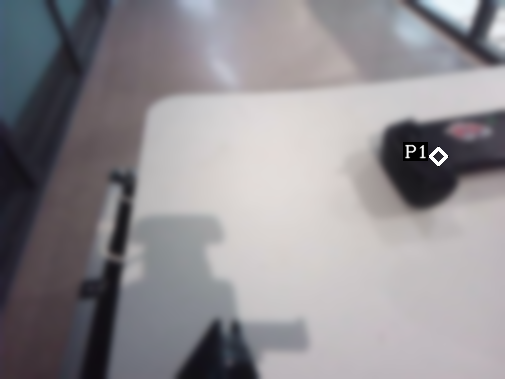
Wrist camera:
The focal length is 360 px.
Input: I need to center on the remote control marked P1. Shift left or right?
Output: Right
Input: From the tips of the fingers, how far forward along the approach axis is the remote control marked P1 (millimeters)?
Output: 277 mm
